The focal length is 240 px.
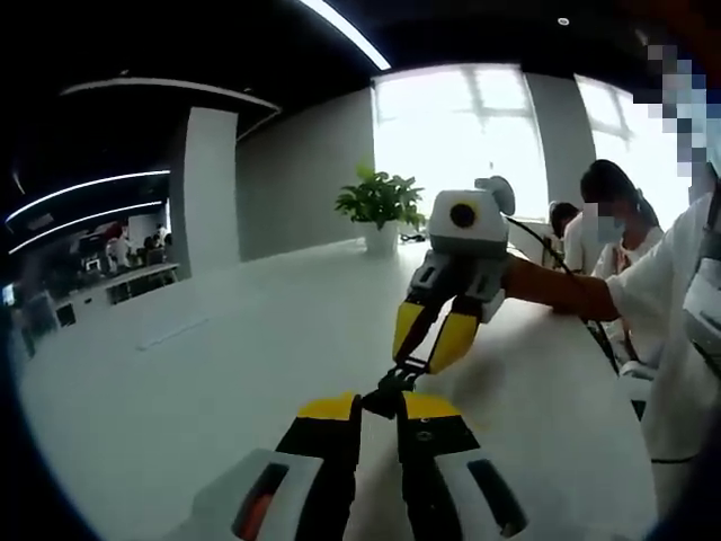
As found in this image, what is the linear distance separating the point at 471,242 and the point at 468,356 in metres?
0.110

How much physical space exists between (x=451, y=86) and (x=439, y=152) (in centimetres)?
80.3

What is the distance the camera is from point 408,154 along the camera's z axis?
216.4 cm

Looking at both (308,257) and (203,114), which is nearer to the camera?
(308,257)

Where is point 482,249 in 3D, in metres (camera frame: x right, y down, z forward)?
(0.105, -0.032, 0.208)

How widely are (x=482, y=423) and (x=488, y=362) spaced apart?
3.12 inches

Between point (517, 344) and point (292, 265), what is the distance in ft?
2.324

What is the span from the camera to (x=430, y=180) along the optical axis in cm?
215.2

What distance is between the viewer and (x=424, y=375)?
194 millimetres

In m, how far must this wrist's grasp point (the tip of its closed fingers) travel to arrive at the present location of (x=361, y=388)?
0.071

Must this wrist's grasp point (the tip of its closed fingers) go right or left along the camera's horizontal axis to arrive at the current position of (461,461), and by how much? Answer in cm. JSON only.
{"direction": "right", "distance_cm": 3.0}

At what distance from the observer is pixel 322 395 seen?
0.579 feet

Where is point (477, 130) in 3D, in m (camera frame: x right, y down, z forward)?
(1.017, -1.476, 1.787)

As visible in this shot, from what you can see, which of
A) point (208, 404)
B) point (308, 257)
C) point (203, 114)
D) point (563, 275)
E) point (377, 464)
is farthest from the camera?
point (203, 114)

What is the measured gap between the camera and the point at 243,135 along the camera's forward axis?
2.698 m

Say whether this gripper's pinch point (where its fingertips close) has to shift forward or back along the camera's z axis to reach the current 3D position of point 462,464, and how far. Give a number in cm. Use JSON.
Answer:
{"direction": "back", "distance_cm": 7.2}

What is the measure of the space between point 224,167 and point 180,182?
604 mm

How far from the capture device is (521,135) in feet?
5.273

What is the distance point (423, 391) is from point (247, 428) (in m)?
0.139

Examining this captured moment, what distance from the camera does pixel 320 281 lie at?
21.30 inches

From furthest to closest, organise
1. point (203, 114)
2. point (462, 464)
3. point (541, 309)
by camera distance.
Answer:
point (203, 114), point (541, 309), point (462, 464)

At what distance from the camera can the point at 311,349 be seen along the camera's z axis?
0.248 meters

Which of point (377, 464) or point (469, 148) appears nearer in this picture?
point (377, 464)

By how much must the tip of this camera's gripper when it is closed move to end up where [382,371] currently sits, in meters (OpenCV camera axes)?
(0.013, 0.029, 0.082)

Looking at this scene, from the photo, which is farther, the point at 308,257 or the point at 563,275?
the point at 308,257

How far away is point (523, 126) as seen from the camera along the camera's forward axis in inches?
61.32

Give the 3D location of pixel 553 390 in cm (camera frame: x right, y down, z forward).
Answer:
(15.2, 8.9, 14.1)
